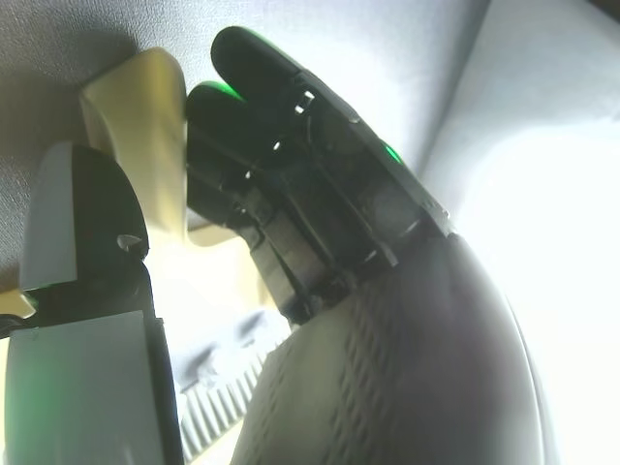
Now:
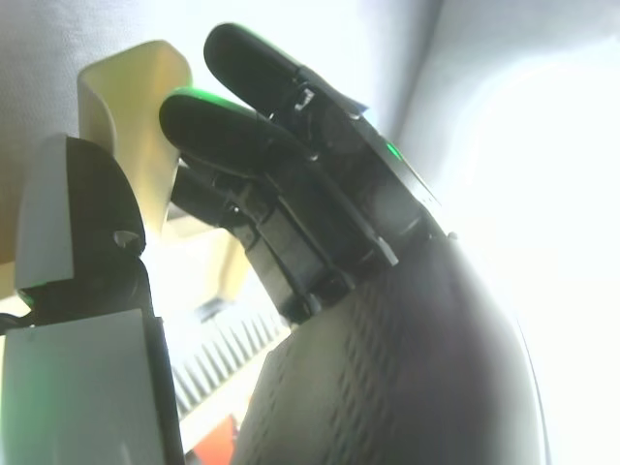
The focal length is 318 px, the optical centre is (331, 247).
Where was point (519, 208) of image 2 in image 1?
[527, 252]
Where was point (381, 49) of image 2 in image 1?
[408, 118]
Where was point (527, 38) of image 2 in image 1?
[534, 111]
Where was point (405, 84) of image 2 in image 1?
[425, 142]
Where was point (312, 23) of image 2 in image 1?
[359, 105]
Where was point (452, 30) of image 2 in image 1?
[469, 100]
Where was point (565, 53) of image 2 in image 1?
[566, 126]
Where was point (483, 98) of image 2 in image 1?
[495, 157]
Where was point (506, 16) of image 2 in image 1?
[516, 93]
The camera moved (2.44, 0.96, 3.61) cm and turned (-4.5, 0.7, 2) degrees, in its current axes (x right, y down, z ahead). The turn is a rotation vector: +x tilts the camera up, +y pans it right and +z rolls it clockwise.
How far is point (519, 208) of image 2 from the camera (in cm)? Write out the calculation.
Same point in image 1: (527, 252)
Lens distortion: small
With the camera's turn undone = (527, 252) rotated by (4.5, -0.7, -2) degrees = (522, 220)
Shift in y = 220 - 208 = 12 px
Pixels from centre = 220 - 247 = -27 px
Depth = (focal length × move down - pixels from centre × move ahead) / shift = (318 × 0.96 - (-27) × 3.61) / 12 = (305.28 - (-97.47)) / 12 = 402.75 / 12 = 33.6 cm
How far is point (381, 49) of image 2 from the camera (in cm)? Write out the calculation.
Same point in image 1: (408, 118)
Lens distortion: small
With the camera's turn undone = (408, 118) rotated by (4.5, -0.7, -2) degrees = (401, 86)
Shift in y = 86 - 49 = 37 px
Pixels from centre = 86 - 247 = -161 px
Depth = (focal length × move down - pixels from centre × move ahead) / shift = (318 × 0.96 - (-161) × 3.61) / 37 = (305.28 - (-581.21)) / 37 = 886.49 / 37 = 24.0 cm
